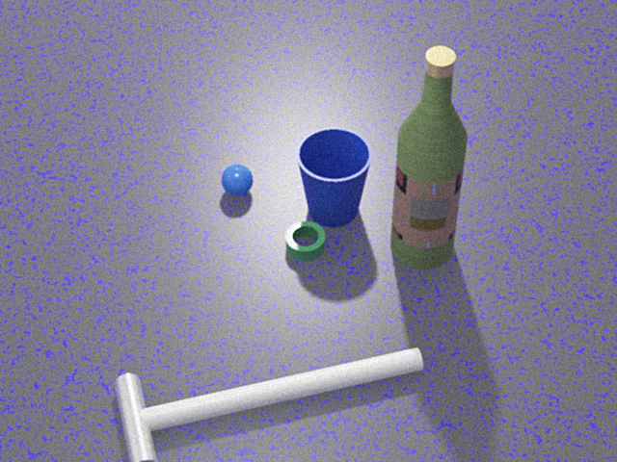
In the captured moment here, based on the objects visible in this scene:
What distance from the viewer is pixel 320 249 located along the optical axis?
4.931ft

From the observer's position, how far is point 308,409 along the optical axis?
1371mm

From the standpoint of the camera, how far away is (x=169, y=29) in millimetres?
1783

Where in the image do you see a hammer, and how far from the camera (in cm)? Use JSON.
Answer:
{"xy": [245, 397], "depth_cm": 135.3}

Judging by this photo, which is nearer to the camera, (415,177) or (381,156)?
(415,177)

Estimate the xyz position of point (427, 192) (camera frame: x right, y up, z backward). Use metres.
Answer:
(0.131, 0.042, -1.396)

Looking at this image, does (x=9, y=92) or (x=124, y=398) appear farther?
(x=9, y=92)

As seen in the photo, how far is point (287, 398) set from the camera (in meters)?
1.366

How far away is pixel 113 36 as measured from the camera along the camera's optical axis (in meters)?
1.774

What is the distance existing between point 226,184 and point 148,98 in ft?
0.705

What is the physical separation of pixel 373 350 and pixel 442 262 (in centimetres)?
15.2

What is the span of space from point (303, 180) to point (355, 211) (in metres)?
0.081

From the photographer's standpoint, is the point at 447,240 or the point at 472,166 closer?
the point at 447,240

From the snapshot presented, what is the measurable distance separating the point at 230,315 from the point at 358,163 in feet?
0.802

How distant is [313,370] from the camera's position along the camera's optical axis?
4.609 ft

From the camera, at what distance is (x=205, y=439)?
1347mm

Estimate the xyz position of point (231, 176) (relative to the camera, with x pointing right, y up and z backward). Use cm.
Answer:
(-9.4, 6.7, -154.7)

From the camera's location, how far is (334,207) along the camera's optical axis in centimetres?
150.4
